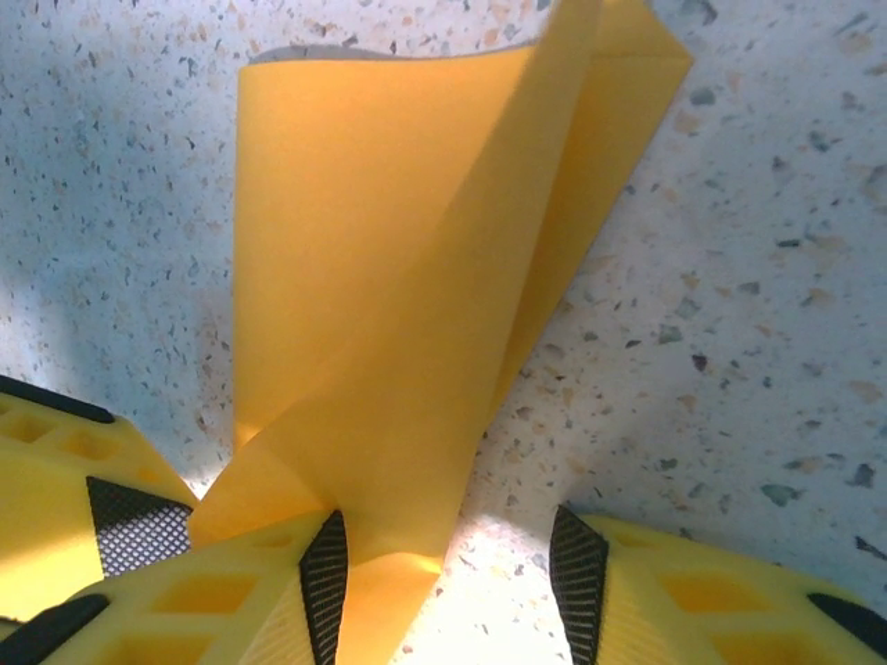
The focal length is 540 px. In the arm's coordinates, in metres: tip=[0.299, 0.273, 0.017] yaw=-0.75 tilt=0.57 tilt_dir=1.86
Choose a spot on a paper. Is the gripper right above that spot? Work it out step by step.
Paper: at (423, 201)
Spot straight below the gripper: (476, 516)
Gap right in the image: about -0.005 m
Gap up in the image: about 0.057 m
Image right, in the arm's axes = (cos(yaw), sin(yaw)) = (cos(-0.75), sin(-0.75)) = (0.732, -0.682)
Image up, in the arm's axes = (-sin(yaw), cos(yaw)) = (0.682, 0.732)
Move = gap right * image right + gap up * image up = -0.005 * (0.732, -0.682) + 0.057 * (0.682, 0.732) = (0.035, 0.045) m
New position = tip + move = (0.299, 0.273) + (0.035, 0.045) = (0.334, 0.318) m
Length of the move = sqrt(0.035^2 + 0.045^2) = 0.057 m
Lined up (within 0.02 m)? 0.057 >= 0.02, so no
